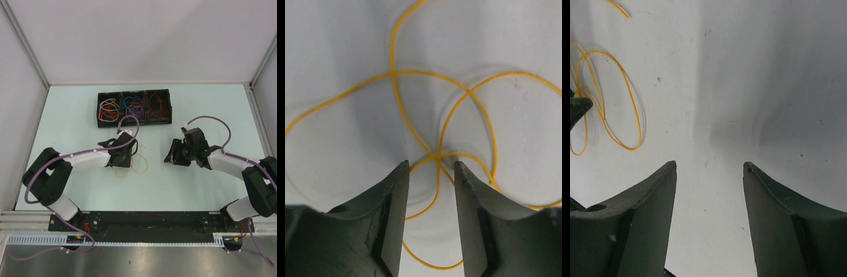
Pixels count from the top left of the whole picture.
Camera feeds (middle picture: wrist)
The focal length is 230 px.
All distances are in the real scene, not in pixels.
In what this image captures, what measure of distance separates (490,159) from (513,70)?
5.8 centimetres

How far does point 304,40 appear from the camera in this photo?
131 millimetres

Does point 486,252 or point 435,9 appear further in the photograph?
point 435,9

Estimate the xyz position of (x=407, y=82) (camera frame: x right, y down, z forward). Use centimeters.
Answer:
(-1.0, -3.4, 13.6)

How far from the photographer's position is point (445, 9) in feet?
0.40

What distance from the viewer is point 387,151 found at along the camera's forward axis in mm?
152

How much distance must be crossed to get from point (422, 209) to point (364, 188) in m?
0.04

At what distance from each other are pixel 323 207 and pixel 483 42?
158 millimetres

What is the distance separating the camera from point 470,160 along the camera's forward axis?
15.1 centimetres

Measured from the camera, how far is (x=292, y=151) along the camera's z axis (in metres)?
0.15

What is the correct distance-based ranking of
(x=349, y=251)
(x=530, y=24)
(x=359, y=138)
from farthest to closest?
(x=359, y=138), (x=530, y=24), (x=349, y=251)

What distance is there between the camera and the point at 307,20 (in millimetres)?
127

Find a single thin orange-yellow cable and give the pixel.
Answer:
(394, 74)

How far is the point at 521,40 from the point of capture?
0.12 metres

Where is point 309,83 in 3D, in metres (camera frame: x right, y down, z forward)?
(-0.070, -0.033, 0.139)

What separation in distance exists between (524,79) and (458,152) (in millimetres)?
60

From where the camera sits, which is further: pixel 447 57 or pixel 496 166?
pixel 496 166

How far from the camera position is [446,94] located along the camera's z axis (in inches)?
5.40
